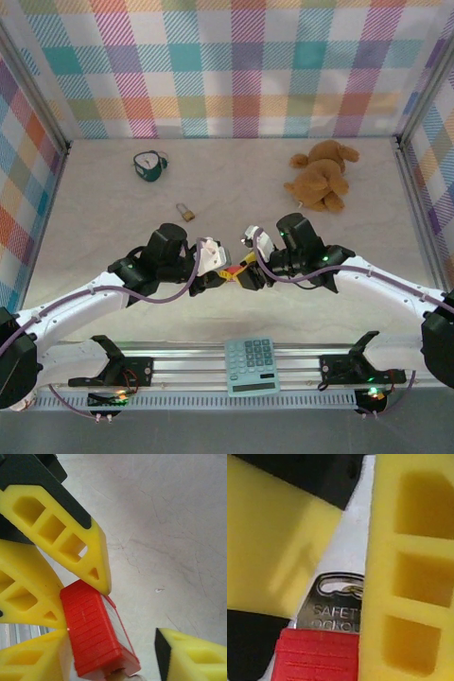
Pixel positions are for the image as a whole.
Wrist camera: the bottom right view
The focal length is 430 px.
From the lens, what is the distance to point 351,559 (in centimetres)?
31.5

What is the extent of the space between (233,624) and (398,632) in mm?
51

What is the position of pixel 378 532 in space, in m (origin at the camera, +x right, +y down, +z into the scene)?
(0.006, -0.006, 0.074)

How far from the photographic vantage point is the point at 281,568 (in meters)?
0.124

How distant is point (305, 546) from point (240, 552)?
0.026m

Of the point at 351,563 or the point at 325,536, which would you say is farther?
the point at 351,563

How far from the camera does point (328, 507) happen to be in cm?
13.8

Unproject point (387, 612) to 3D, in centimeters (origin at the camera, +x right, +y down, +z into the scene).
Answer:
(0.8, 0.8, 7.6)

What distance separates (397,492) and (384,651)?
0.028 metres

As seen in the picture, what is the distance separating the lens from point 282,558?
0.407 feet

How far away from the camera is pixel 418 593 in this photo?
0.248 feet

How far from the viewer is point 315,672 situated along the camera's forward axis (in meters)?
0.089

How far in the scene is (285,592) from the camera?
0.415 feet

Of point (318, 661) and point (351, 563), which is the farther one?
point (351, 563)

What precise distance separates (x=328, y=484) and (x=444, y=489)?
0.070m

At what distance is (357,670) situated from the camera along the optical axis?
8.9 centimetres
